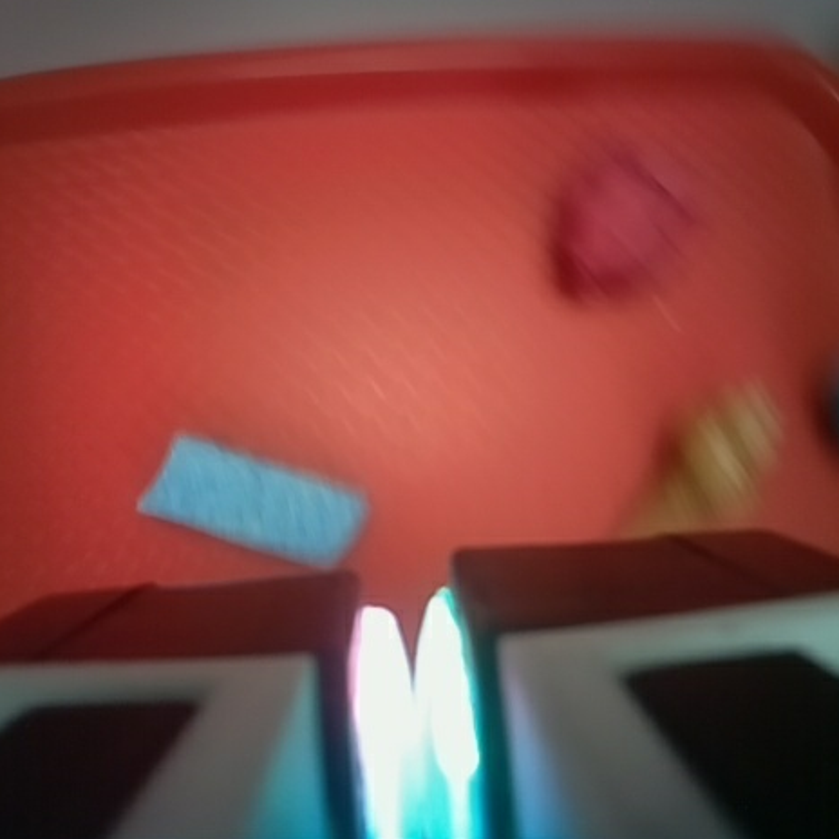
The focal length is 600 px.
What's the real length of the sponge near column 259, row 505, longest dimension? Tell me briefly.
At full length, the sponge near column 259, row 505 measures close to 6.6 cm.
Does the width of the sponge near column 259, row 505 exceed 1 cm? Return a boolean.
true
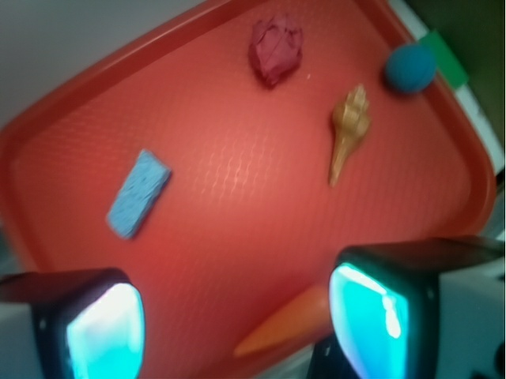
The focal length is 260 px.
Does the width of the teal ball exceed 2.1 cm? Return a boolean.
true
